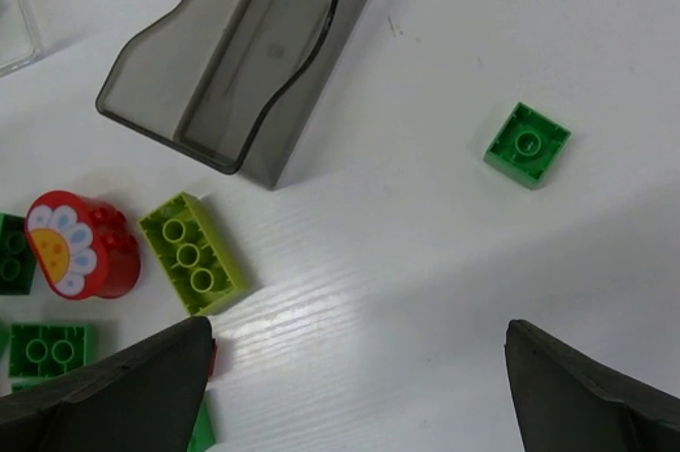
If the photo were rotated 180 degrees, which side of the dark green curved lego seen at 0,263 would the stray dark green square brick seen at 528,143 be on, right or left? Left.
Slicing the image top to bottom at a point between the stray dark green square brick seen at 528,143 and the red lego seen at 84,247, would the red lego seen at 84,247 be in the left or right half? Left.
Which side border of the image, right or left, has less space between it and the dark green curved lego seen at 0,263? Left.
If this photo were printed across a two-page spread, which page would the red lego seen at 84,247 be on, right or left? Left.
